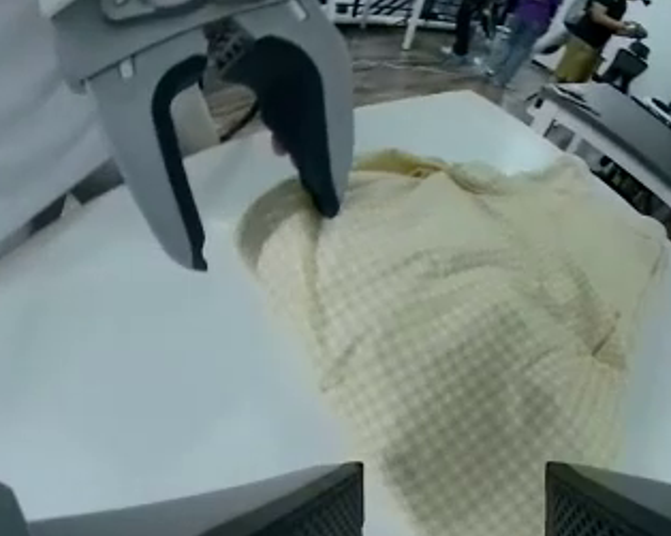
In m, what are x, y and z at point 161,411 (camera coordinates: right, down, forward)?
(-0.091, 0.067, 0.154)

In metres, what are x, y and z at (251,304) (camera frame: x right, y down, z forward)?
(-0.050, 0.021, 0.198)

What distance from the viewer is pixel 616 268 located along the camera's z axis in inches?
9.88

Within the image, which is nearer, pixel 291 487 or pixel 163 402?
pixel 291 487

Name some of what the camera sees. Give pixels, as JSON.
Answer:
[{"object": "pants", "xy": [456, 327]}]

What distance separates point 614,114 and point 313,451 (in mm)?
1311

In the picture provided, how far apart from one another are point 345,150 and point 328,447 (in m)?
0.155

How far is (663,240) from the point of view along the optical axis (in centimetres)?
31.2

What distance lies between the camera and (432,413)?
0.122 m

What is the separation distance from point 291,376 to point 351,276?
0.061 metres

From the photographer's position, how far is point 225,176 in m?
0.289

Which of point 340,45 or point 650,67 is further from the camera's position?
point 650,67

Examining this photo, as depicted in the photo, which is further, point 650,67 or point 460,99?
point 650,67

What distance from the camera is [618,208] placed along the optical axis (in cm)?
34.1

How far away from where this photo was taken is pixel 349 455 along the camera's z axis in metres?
0.143

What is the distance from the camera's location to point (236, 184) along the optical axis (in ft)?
0.920

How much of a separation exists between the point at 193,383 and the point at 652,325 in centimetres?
39.0

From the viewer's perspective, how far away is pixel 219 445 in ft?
0.474
